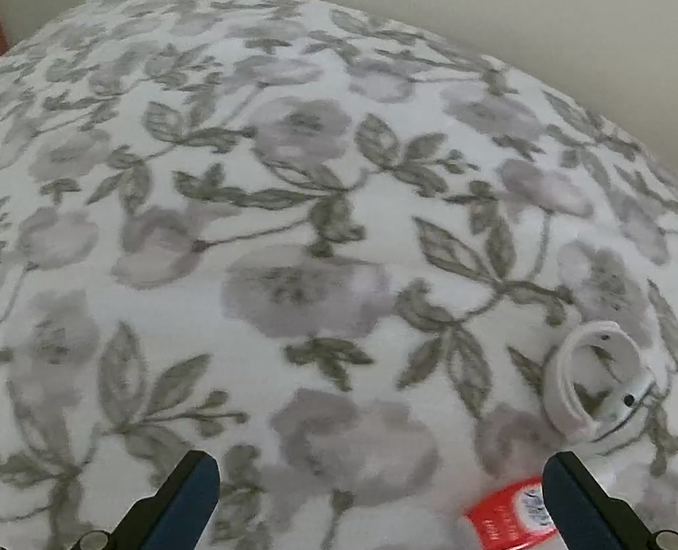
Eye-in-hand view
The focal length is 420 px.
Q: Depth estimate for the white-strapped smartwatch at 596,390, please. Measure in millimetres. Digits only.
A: 171
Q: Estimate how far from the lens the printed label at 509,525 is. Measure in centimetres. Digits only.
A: 12.4
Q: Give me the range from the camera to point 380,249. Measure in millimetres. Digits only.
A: 206
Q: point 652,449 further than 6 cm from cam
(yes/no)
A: Yes
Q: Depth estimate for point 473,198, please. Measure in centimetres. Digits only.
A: 22.6
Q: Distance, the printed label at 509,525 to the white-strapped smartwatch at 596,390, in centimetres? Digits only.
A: 8.9
